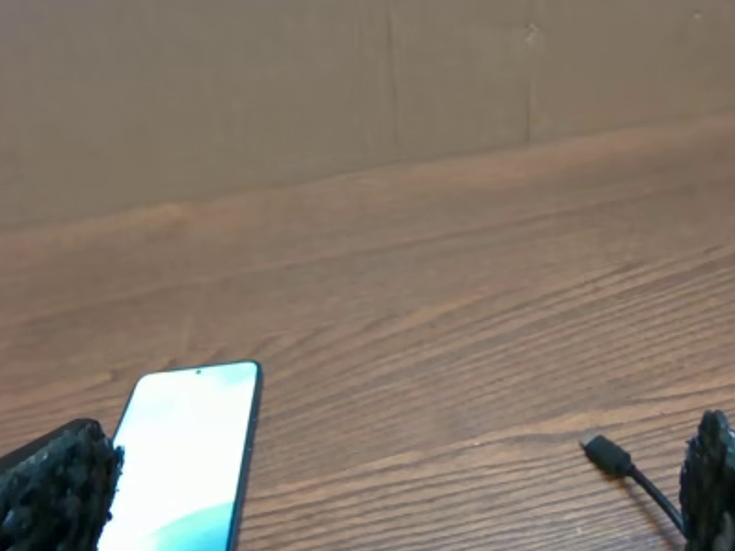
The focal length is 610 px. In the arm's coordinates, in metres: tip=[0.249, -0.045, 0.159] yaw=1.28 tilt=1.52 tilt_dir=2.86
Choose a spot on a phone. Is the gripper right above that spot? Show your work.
Phone: pixel (188, 423)
Going straight down, the gripper lands: below the image
Error right in the image ≈ -0.129 m
Error up in the image ≈ 0.170 m
Image right, in the arm's axes = (cos(yaw), sin(yaw)) = (cos(1.28), sin(1.28)) = (0.287, 0.958)
Image up, in the arm's axes = (-sin(yaw), cos(yaw)) = (-0.958, 0.287)
Move = error right * image right + error up * image up = -0.129 * (0.287, 0.958) + 0.170 * (-0.958, 0.287) = (-0.200, -0.075) m
Goal = tip + move = (0.249, -0.045) + (-0.200, -0.075) = (0.049, -0.120) m
Length of the move = sqrt((-0.200)^2 + (-0.075)^2) = 0.214 m
Lined up (within 0.02 m)? 0.214 >= 0.02, so no
